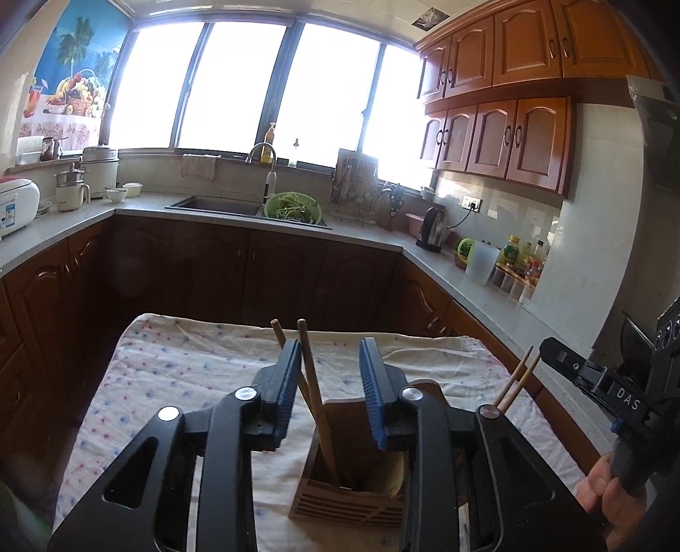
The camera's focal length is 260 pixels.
Please tell me the depth of point (525, 281) as seen from the camera. (in centimetres) Just the number. 83.2
Point (435, 376) closer than point (266, 56)? yes
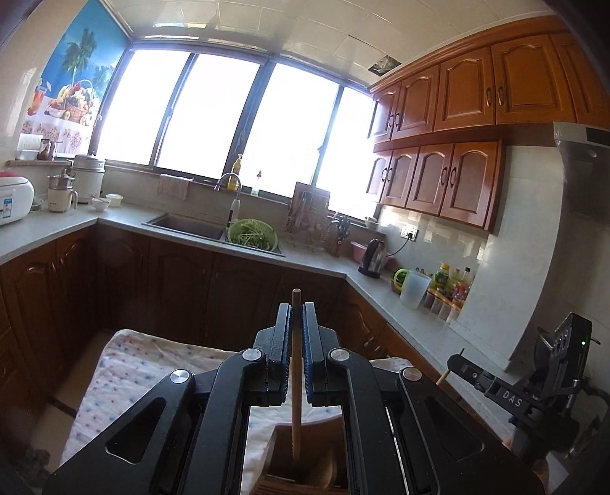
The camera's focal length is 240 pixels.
Please tell me the depth of point (228, 165) as seen from the camera. (in centimetres) Just the number. 168.3
Point (116, 245) closer than point (209, 107)? yes
